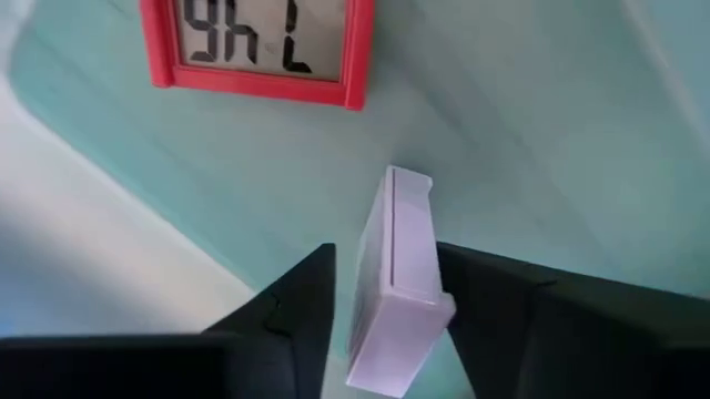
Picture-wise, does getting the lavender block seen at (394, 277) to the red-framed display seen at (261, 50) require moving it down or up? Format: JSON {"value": "up"}
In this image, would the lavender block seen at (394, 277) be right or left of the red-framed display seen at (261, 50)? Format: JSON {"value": "right"}
